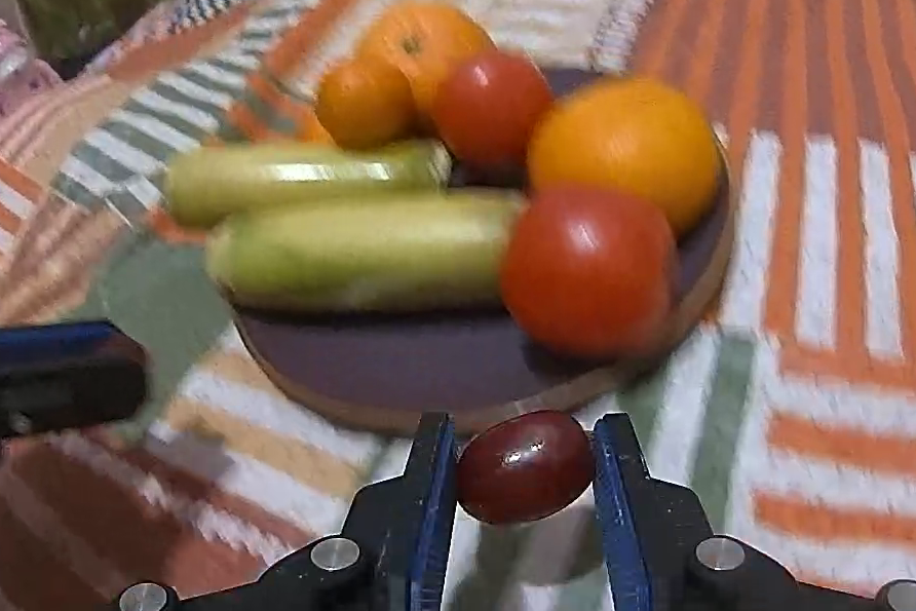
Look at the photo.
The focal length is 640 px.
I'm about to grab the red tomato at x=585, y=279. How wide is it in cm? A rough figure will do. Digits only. 5
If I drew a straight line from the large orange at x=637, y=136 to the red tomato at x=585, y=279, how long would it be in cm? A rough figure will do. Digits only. 6
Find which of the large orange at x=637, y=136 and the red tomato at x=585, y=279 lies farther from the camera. large orange
